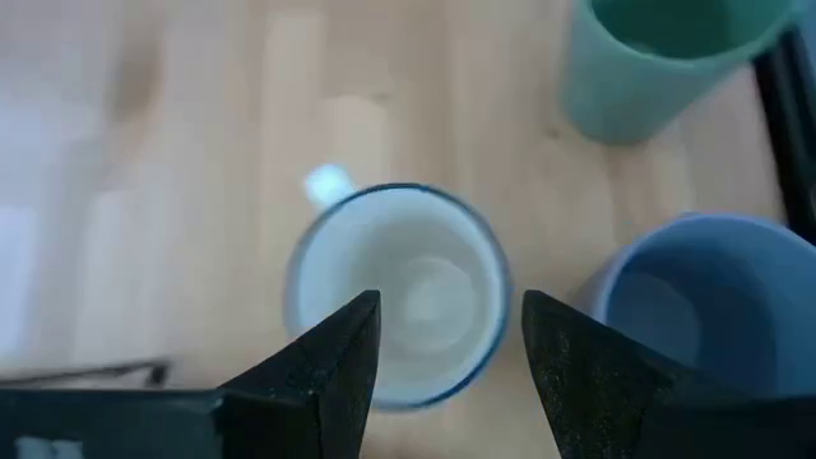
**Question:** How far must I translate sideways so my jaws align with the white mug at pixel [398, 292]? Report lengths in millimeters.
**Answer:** About 19 mm left, I think.

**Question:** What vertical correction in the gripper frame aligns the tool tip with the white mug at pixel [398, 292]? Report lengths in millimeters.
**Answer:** It's 72 mm down in the gripper's frame.

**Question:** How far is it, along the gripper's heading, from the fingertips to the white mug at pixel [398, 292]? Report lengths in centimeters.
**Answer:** Estimated 14.3 cm.

